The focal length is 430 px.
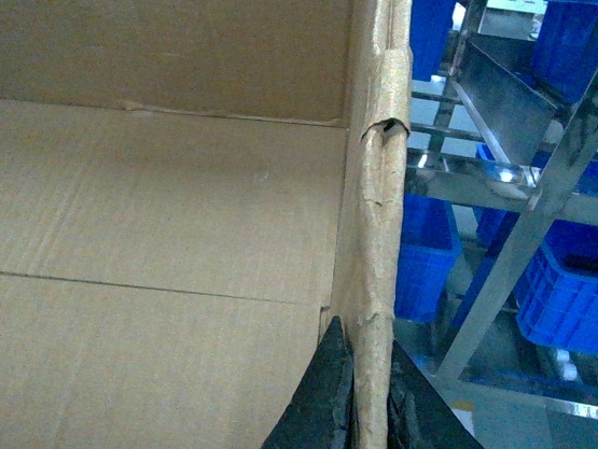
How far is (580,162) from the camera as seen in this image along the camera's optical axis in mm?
409

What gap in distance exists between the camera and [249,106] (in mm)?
322

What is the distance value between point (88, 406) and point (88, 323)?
0.154 feet

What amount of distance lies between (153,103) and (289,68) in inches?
4.53

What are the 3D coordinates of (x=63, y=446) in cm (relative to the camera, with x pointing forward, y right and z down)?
(22.4, -12.1, 11.4)

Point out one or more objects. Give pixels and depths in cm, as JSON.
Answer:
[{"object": "shelf", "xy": [537, 174], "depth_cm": 44.9}]

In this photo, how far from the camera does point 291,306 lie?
0.26 metres

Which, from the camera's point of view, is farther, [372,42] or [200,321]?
[200,321]

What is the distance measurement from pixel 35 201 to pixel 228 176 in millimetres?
132

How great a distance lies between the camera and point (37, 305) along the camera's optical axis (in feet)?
0.86

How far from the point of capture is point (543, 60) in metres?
0.90

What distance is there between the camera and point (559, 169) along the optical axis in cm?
42.2

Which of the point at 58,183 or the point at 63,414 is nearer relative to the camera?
the point at 63,414

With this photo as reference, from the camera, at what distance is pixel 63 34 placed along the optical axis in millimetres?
283

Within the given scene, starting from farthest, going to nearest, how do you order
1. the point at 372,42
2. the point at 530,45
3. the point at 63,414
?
the point at 530,45
the point at 63,414
the point at 372,42

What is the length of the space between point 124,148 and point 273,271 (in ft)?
0.49

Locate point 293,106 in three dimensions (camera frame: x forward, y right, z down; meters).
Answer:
(0.316, -0.004, -0.086)

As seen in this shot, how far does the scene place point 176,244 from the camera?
283 mm
